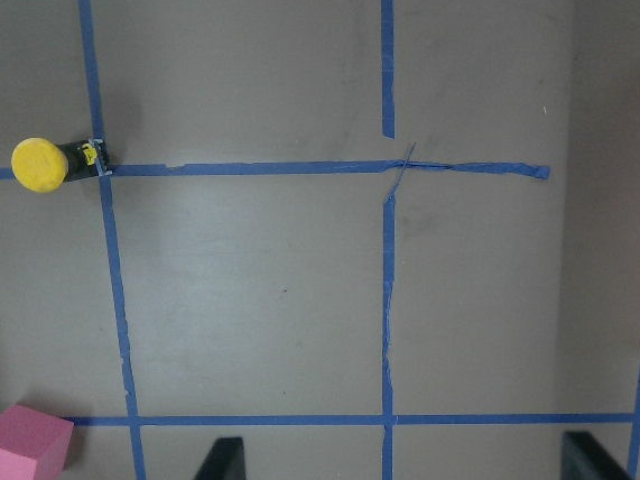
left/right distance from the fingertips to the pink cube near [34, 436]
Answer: Left 30.7cm.
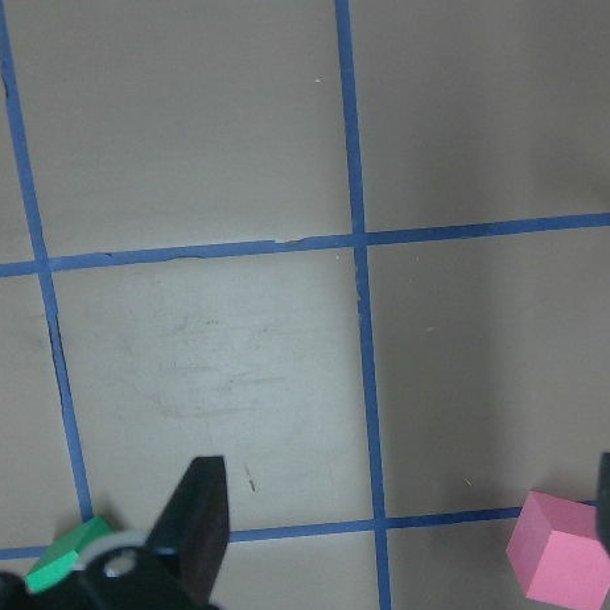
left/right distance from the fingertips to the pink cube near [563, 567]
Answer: Right 12.9cm.
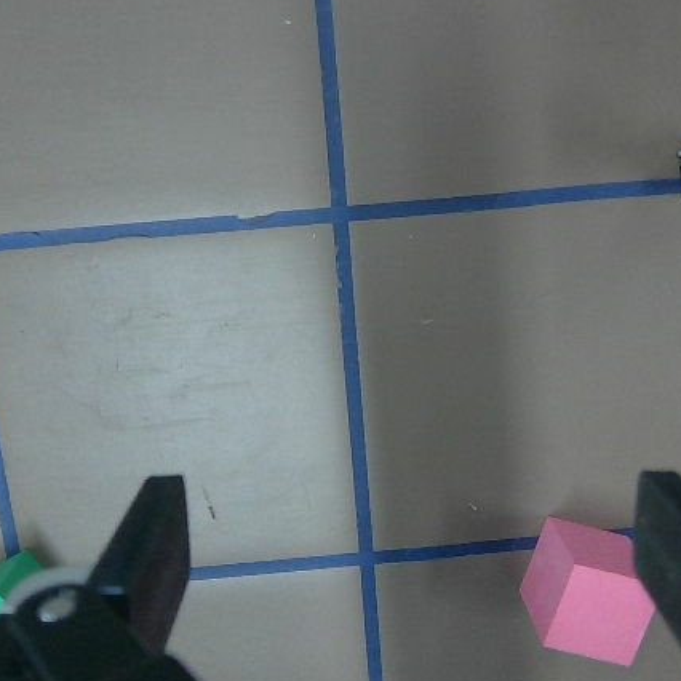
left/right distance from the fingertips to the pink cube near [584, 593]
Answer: Right 12.3cm.
